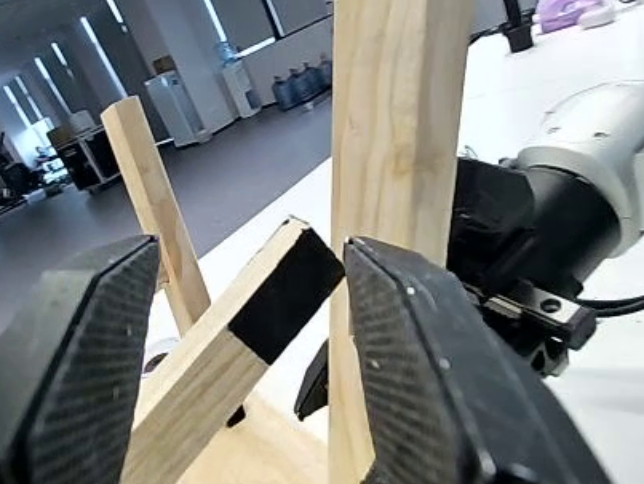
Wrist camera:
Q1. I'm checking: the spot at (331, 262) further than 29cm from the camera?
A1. No.

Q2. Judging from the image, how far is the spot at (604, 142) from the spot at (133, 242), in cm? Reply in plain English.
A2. Straight-line distance, the spot at (604, 142) to the spot at (133, 242): 21.0cm.

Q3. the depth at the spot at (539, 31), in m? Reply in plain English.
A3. The spot at (539, 31) appears at a camera distance of 1.084m.

